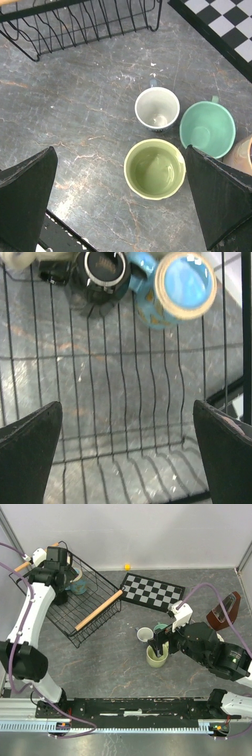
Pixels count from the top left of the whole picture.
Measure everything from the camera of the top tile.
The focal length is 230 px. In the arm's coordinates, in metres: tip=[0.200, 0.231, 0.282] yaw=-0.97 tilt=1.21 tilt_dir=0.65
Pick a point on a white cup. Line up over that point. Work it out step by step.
White cup: at (157, 107)
Going straight down, the gripper lands at: (142, 183)
Offset right in the picture ≈ 0.031 m
Offset up in the picture ≈ 0.129 m
Picture right, in the arm's axes = (cos(yaw), sin(yaw)) = (cos(-0.97), sin(-0.97)) = (0.565, -0.825)
Picture up, in the arm's axes = (-sin(yaw), cos(yaw)) = (0.825, 0.565)
Move = offset right × picture right + offset up × picture up = 0.031 × (0.565, -0.825) + 0.129 × (0.825, 0.565) = (0.124, 0.047) m
Goal = tip + move = (0.200, 0.231) + (0.124, 0.047) = (0.324, 0.278) m
Length of the move = √(0.124² + 0.047²) = 0.133 m
Lined up before the move (within 0.02 m)? 0.133 ≥ 0.02, so no
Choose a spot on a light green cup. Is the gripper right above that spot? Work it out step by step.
Light green cup: at (155, 168)
Going straight down, the gripper lands at: (142, 183)
Offset right in the picture ≈ 0.023 m
Offset up in the picture ≈ 0.027 m
Picture right, in the arm's axes = (cos(yaw), sin(yaw)) = (cos(-0.97), sin(-0.97)) = (0.565, -0.825)
Picture up, in the arm's axes = (-sin(yaw), cos(yaw)) = (0.825, 0.565)
Move = offset right × picture right + offset up × picture up = 0.023 × (0.565, -0.825) + 0.027 × (0.825, 0.565) = (0.035, -0.004) m
Goal = tip + move = (0.200, 0.231) + (0.035, -0.004) = (0.235, 0.227) m
Length of the move = √(0.035² + (-0.004)²) = 0.035 m
Lined up (within 0.02 m)? 0.035 ≥ 0.02, so no
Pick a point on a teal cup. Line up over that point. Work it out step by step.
Teal cup: at (207, 128)
Going straight down, the gripper lands at: (142, 183)
Offset right in the picture ≈ 0.121 m
Offset up in the picture ≈ 0.095 m
Picture right, in the arm's axes = (cos(yaw), sin(yaw)) = (cos(-0.97), sin(-0.97)) = (0.565, -0.825)
Picture up, in the arm's axes = (-sin(yaw), cos(yaw)) = (0.825, 0.565)
Move = offset right × picture right + offset up × picture up = 0.121 × (0.565, -0.825) + 0.095 × (0.825, 0.565) = (0.147, -0.046) m
Goal = tip + move = (0.200, 0.231) + (0.147, -0.046) = (0.347, 0.185) m
Length of the move = √(0.147² + (-0.046)²) = 0.154 m
Lined up before the move (within 0.02 m)? 0.154 ≥ 0.02, so no
